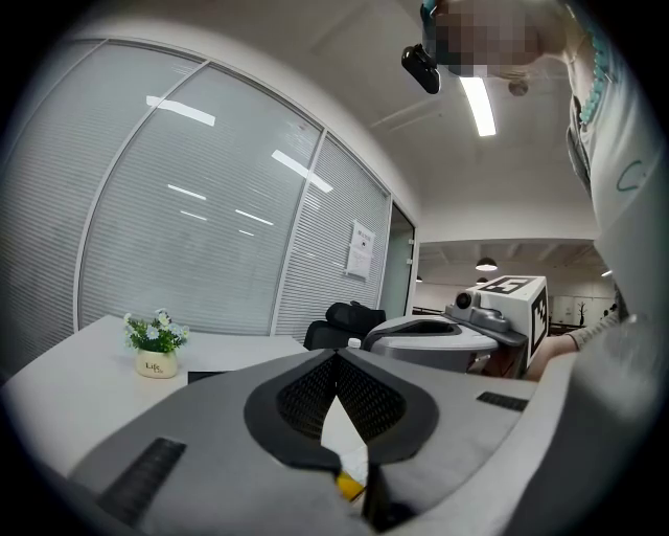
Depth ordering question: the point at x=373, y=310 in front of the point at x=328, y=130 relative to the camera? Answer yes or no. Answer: Yes.
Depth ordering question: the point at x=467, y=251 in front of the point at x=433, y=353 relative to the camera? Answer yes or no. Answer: No.
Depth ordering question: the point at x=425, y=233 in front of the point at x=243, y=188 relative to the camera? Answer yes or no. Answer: No.
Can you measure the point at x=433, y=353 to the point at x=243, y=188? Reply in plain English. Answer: The direct distance between the point at x=433, y=353 and the point at x=243, y=188 works out to 104 cm.
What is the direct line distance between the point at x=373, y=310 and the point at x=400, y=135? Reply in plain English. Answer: From the point at x=373, y=310 to the point at x=400, y=135 it is 254 cm.
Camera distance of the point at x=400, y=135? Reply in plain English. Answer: In camera coordinates, the point at x=400, y=135 has a depth of 184 cm.
